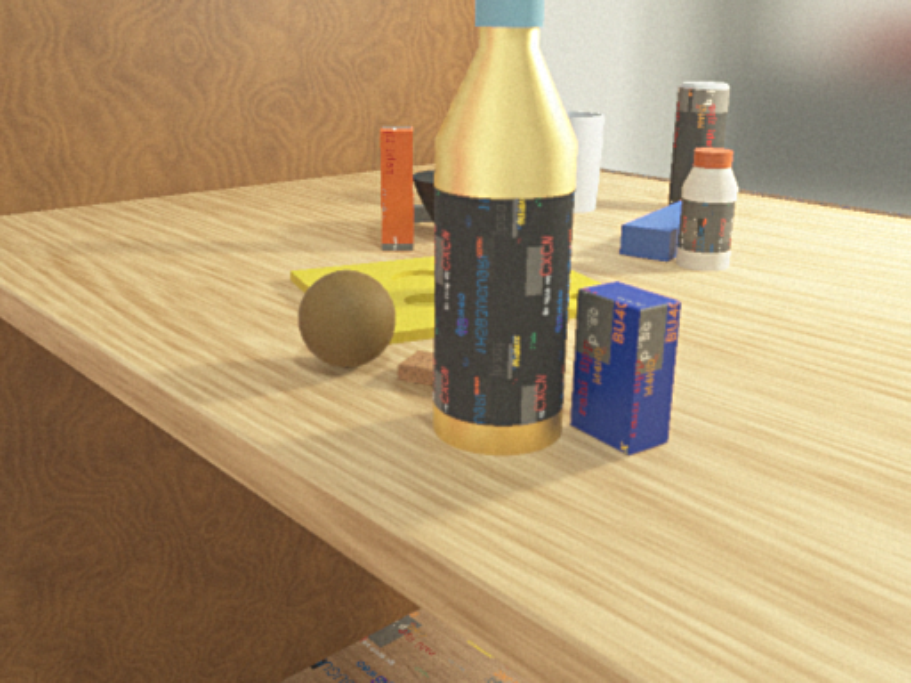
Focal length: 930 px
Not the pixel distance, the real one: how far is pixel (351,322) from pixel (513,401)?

125 millimeters

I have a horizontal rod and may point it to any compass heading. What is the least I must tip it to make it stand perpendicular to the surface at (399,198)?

0 deg

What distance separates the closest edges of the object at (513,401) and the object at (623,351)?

4 millimeters

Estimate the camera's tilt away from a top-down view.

71 deg

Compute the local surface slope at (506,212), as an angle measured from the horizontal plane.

90 deg

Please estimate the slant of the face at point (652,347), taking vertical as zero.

0 deg

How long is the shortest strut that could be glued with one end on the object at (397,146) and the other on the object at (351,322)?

255 millimeters

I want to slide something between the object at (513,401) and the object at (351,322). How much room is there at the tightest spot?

61 millimeters

